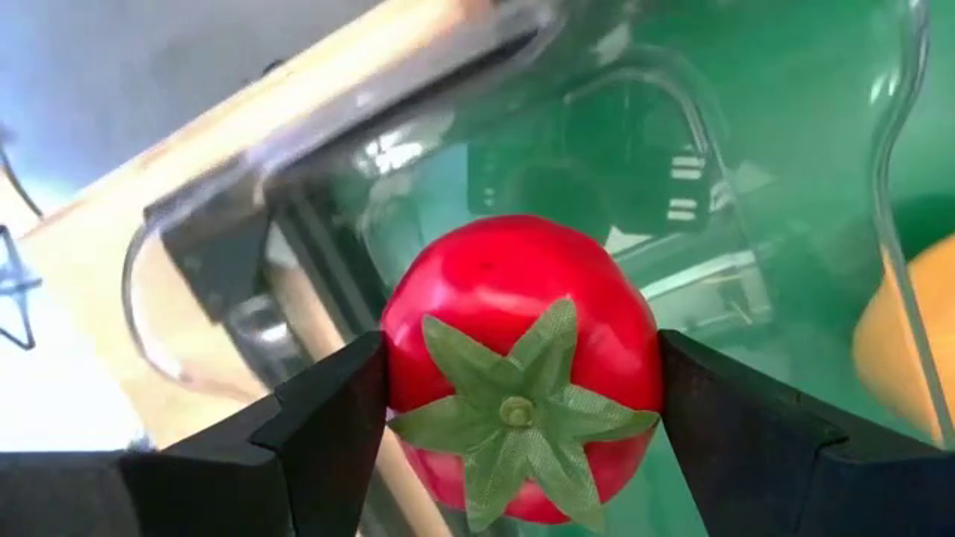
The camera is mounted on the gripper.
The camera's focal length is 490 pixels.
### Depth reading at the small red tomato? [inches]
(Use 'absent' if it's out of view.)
3.2 in

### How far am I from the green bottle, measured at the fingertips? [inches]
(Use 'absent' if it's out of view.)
absent

